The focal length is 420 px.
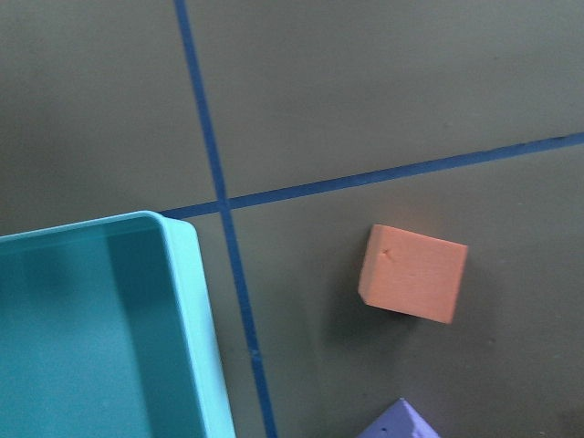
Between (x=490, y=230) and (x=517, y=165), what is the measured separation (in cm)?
6.1

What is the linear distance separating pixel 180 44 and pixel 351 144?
0.574ft

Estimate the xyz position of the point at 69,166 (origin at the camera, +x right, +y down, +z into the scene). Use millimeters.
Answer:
(-199, -49, 379)

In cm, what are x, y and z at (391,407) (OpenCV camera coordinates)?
(8.8, 16.4, 37.4)

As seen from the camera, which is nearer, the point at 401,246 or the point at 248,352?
the point at 401,246

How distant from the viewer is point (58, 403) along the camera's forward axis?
15.08 inches

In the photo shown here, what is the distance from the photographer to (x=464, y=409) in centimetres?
37.4

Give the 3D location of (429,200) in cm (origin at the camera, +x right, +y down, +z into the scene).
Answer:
(11.9, -1.8, 37.0)

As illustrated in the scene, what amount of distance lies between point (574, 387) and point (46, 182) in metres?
0.50

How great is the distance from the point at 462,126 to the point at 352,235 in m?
0.13

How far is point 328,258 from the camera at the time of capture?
37.4cm

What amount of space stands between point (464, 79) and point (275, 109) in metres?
0.17

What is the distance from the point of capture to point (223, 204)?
0.38 meters

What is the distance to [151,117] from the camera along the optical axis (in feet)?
1.23

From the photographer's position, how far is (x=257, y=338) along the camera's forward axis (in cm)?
37.8

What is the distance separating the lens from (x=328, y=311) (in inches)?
14.79

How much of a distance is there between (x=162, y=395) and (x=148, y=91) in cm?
27.1

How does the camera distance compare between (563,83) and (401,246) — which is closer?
(401,246)

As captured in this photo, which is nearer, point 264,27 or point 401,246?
point 401,246

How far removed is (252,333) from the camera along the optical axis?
0.38m

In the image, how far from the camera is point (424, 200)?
0.37m
